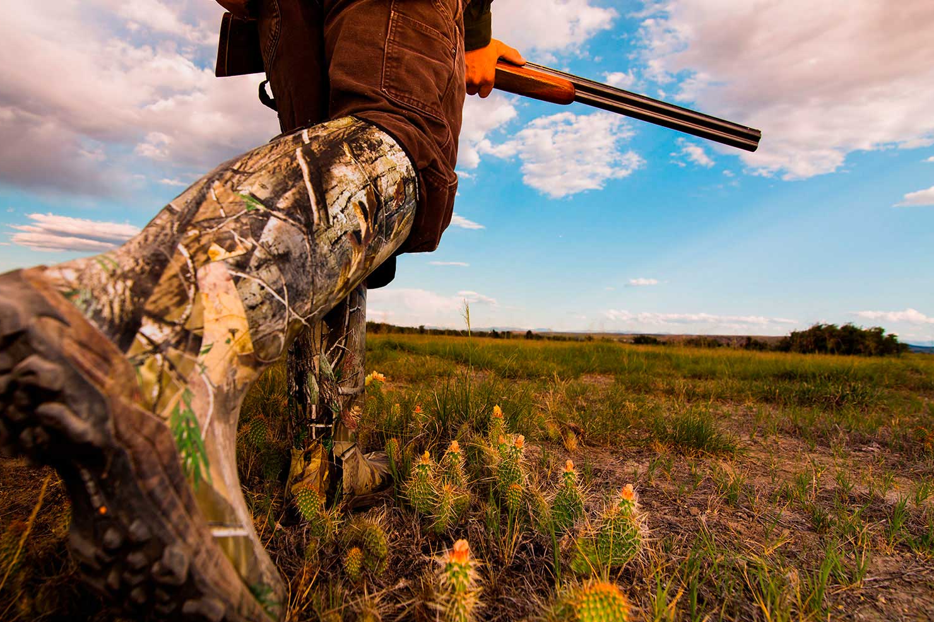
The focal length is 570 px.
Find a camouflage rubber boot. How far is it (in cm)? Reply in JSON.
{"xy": [180, 365], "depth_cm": 35.5}
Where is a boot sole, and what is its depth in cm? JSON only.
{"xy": [99, 456], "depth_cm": 30.9}
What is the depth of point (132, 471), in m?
0.318
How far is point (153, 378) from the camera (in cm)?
33.9
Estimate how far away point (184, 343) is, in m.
0.357
